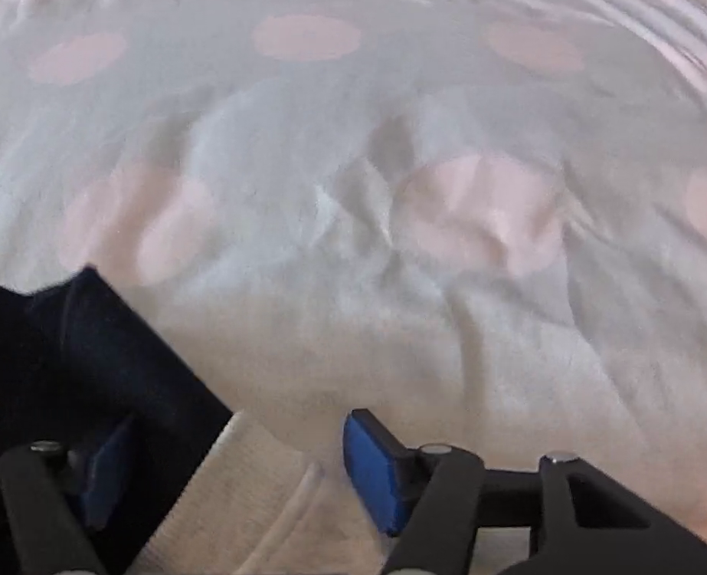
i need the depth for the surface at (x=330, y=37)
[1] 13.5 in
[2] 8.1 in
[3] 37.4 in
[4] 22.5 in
1
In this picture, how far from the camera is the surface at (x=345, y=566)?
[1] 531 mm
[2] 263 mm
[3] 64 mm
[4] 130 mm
4
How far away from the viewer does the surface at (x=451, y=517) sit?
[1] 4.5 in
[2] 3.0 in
2
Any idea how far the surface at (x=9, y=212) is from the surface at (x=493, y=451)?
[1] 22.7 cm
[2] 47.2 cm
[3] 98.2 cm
1
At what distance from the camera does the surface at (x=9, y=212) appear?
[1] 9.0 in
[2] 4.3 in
1
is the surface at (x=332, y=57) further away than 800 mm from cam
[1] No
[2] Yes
1
